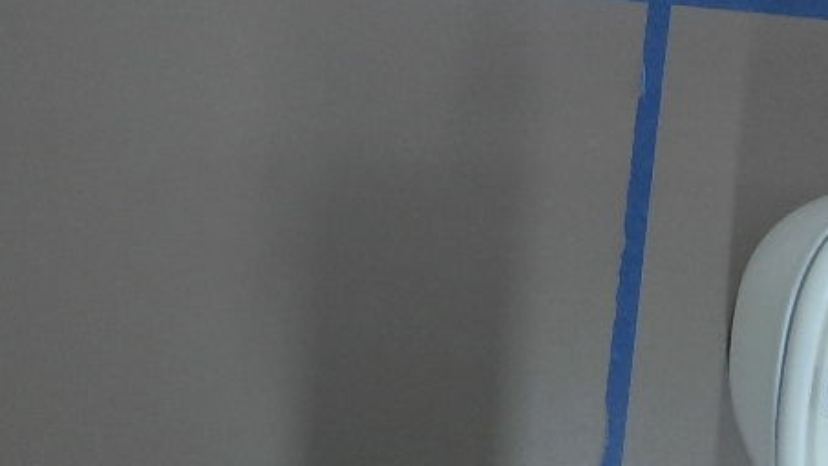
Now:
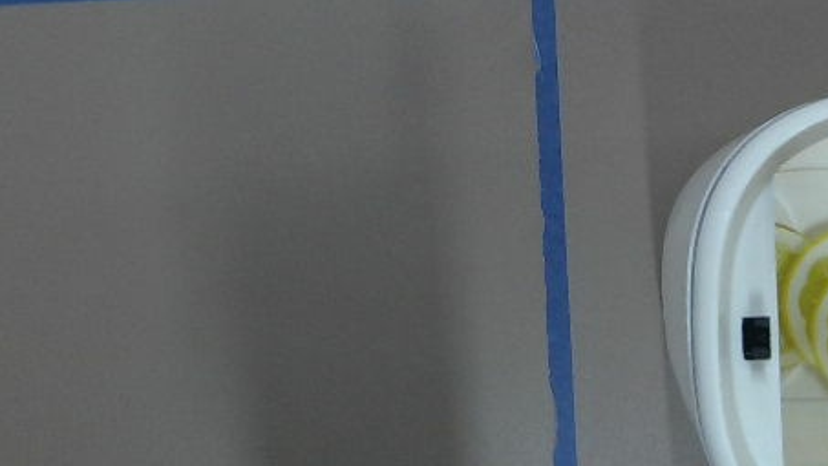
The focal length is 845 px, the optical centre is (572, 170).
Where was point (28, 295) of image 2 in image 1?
[122, 232]
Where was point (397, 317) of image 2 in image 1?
[468, 311]
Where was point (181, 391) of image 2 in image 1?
[251, 349]
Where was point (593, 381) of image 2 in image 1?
[647, 404]
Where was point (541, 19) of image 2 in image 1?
[653, 45]
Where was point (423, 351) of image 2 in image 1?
[487, 348]
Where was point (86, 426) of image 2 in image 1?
[156, 367]
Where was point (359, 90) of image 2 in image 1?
[466, 87]
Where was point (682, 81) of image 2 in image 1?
[781, 126]
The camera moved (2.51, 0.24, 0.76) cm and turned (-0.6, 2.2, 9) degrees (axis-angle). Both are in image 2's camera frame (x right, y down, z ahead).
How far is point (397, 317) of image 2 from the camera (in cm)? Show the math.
Same point in image 1: (468, 311)
Lens distortion: small
With the camera's turn undone = (468, 311) rotated by (0.6, -2.2, -9) degrees = (458, 320)
Shift in x = 458 - 397 = 61 px
Pixels from centre = 458 - 572 = -114 px
Depth = (focal length * move right - pixels from centre * move ahead) / shift = (845 * 2.51 - (-114) * 0.76) / 61 = (2120.95 - (-86.64)) / 61 = 2207.59 / 61 = 36.2 cm
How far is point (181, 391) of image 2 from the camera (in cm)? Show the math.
Same point in image 1: (251, 349)
Lens distortion: small
With the camera's turn undone = (251, 349) rotated by (0.6, -2.2, -9) degrees = (246, 394)
Shift in x = 246 - 181 = 65 px
Pixels from centre = 246 - 572 = -326 px
Depth = (focal length * move right - pixels from centre * move ahead) / shift = (845 * 2.51 - (-326) * 0.76) / 65 = (2120.95 - (-247.76)) / 65 = 2368.71 / 65 = 36.4 cm
